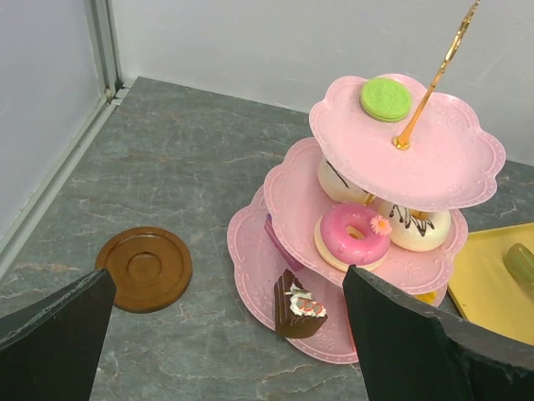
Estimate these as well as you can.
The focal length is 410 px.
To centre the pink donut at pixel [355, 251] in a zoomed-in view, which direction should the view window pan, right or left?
Right
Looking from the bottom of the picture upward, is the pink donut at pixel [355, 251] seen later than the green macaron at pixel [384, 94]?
No
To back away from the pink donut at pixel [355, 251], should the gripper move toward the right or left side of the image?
Left
